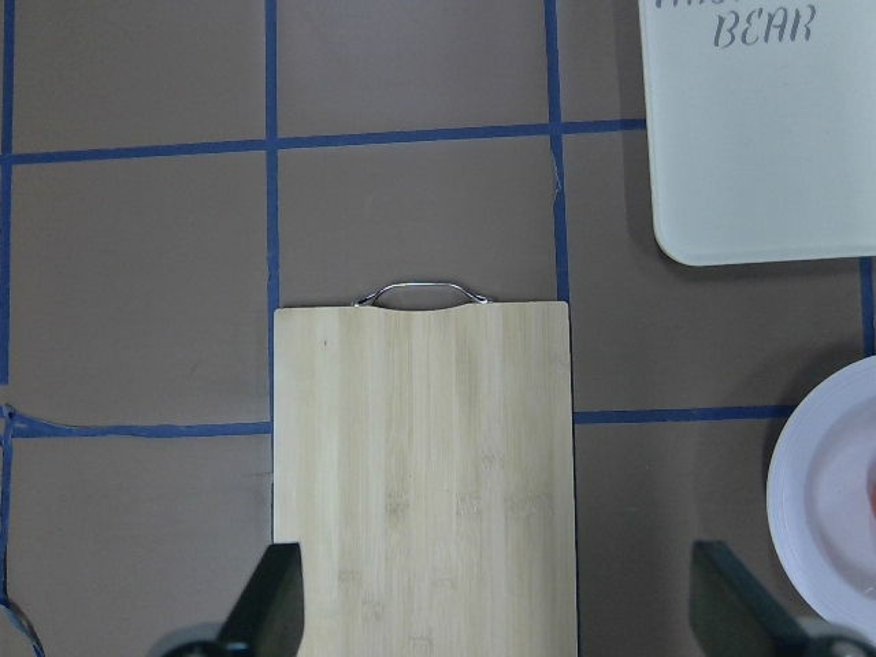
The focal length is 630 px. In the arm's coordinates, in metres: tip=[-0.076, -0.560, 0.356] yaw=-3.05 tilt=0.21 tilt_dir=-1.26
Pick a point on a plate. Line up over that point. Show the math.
Plate: at (823, 466)
Going straight down, the gripper lands at: (482, 441)
Gap right in the picture ≈ 0.263 m
Gap up in the picture ≈ -0.022 m
Picture right, in the arm's axes = (cos(yaw), sin(yaw)) = (cos(-3.05), sin(-3.05)) = (-0.996, -0.091)
Picture up, in the arm's axes = (-sin(yaw), cos(yaw)) = (0.091, -0.996)
Move = gap right × picture right + gap up × picture up = 0.263 × (-0.996, -0.091) + (-0.022) × (0.091, -0.996) = (-0.264, -0.002) m
New position = tip + move = (-0.076, -0.560) + (-0.264, -0.002) = (-0.340, -0.562) m
Distance to move = √((-0.264)² + (-0.002)²) = 0.264 m
Lined up before moving (within 0.02 m)? 0.264 ≥ 0.02, so no
